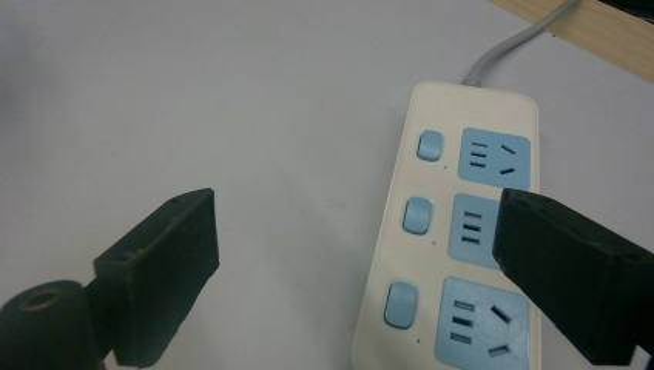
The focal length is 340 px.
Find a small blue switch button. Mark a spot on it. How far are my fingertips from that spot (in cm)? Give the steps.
Where the fingertips would meet: pixel (352, 204), depth: about 11.2 cm
Small blue switch button: pixel (417, 213), depth: about 15.8 cm
Ahead = object depth - fingertip depth = 15.8 - 11.2 = 4.6 cm
Right of the fingertips: about 3.4 cm
Down from the fingertips: about 0.7 cm
Straight-line distance = sqrt(ahead^2 + right^2 + down^2) = sqrt(4.6^2 + 3.4^2 + 0.7^2) = 5.8 cm
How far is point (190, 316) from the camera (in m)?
0.17
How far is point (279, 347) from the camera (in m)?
0.16
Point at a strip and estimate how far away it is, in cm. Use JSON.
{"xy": [454, 232], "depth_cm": 15.2}
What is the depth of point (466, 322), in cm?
13.3
